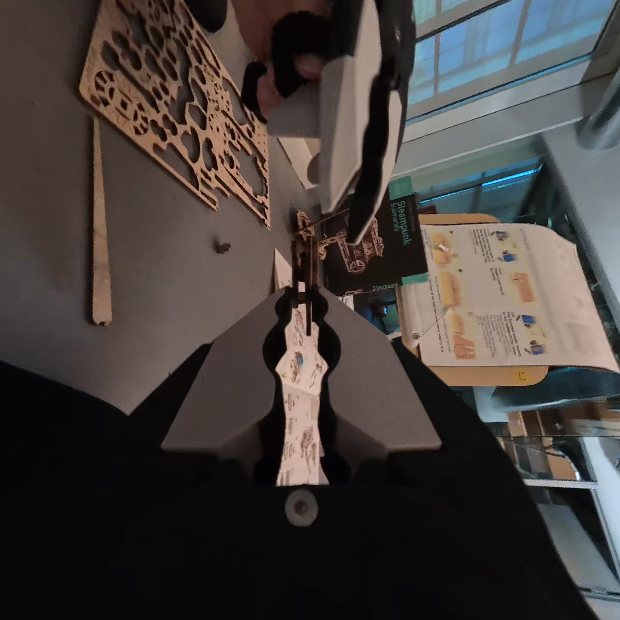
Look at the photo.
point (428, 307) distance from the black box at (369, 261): 14 cm
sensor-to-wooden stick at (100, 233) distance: 13 cm
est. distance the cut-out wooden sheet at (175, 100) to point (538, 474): 485 cm
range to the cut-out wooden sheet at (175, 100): 20 cm
